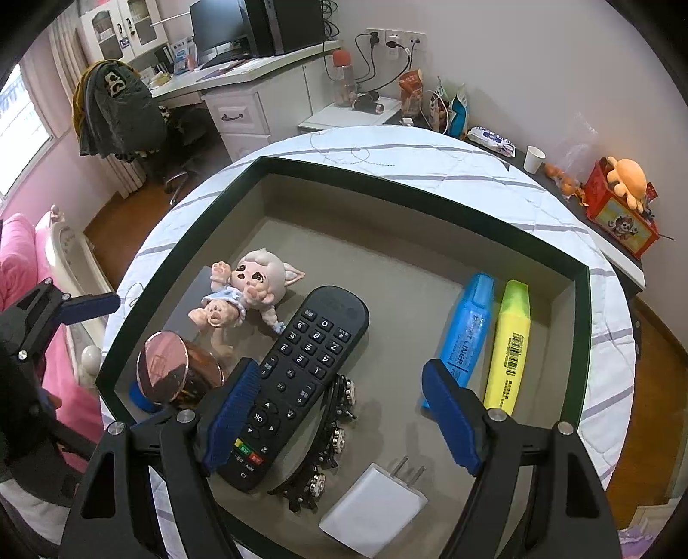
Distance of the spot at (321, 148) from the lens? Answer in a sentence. Measured from the camera, the spot at (321, 148) is 292 mm away.
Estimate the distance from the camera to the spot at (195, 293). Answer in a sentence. As far as I can tell, the spot at (195, 293) is 181 mm from the camera.
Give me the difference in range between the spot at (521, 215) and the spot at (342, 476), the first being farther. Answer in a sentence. Relative to the spot at (342, 476), the spot at (521, 215) is further back by 83 mm.
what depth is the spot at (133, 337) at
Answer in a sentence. From the viewpoint of this photo, the spot at (133, 337) is 148 mm away.
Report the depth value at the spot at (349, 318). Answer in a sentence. The camera's distance to the spot at (349, 318) comes out to 164 mm.
